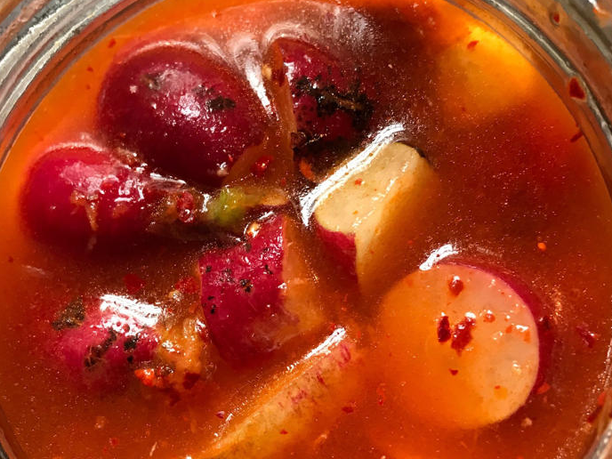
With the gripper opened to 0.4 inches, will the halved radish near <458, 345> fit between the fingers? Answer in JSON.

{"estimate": false}

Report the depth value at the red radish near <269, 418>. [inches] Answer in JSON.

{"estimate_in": 6.6}

